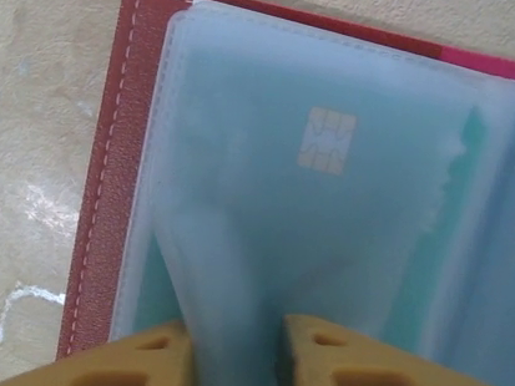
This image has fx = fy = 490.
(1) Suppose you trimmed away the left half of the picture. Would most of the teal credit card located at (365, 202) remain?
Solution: Yes
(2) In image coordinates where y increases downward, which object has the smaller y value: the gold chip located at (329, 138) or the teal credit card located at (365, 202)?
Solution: The gold chip
